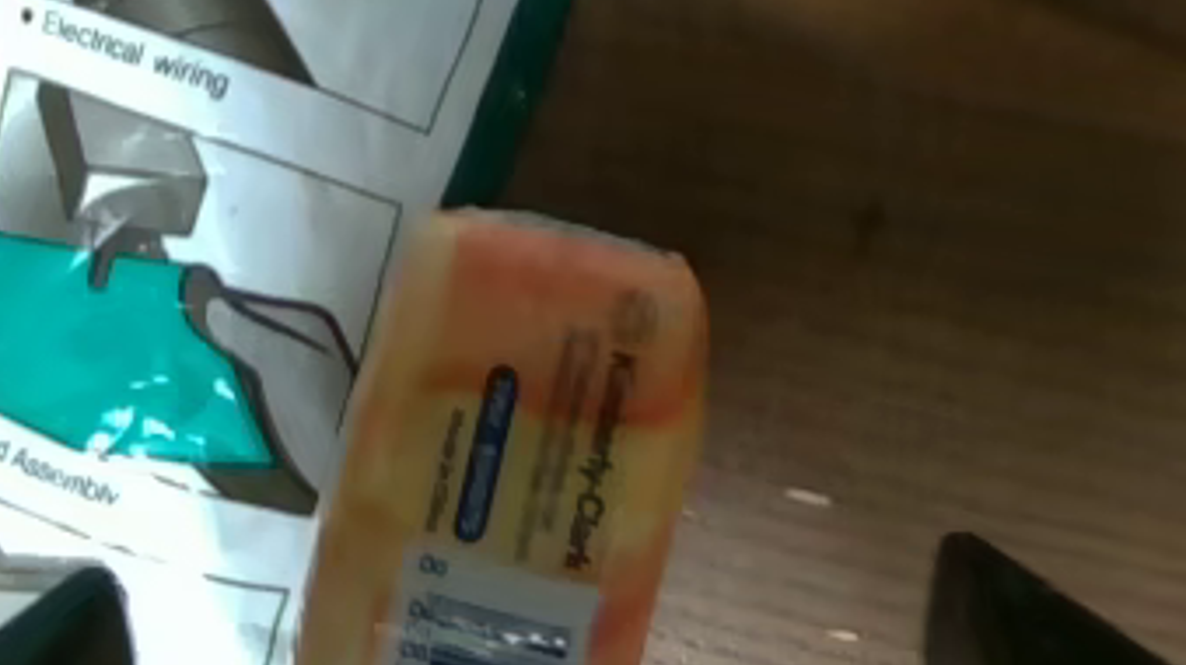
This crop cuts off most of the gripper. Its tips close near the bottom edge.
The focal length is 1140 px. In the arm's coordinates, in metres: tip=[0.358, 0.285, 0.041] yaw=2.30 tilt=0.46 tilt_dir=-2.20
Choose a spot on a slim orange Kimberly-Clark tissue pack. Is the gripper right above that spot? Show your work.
Slim orange Kimberly-Clark tissue pack: pixel (526, 421)
Where the gripper would land: (501, 657)
Gap right in the picture ≈ 0.002 m
Gap up in the picture ≈ 0.021 m
Picture right, in the arm's axes = (cos(yaw), sin(yaw)) = (cos(2.30), sin(2.30)) = (-0.666, 0.746)
Picture up, in the arm's axes = (-sin(yaw), cos(yaw)) = (-0.746, -0.666)
Move = gap right × picture right + gap up × picture up = 0.002 × (-0.666, 0.746) + 0.021 × (-0.746, -0.666) = (-0.017, -0.012) m
Target = tip + move = (0.358, 0.285) + (-0.017, -0.012) = (0.341, 0.273) m
Length of the move = √((-0.017)² + (-0.012)²) = 0.021 m
Lined up (within 0.02 m)? 0.021 ≥ 0.02, so no
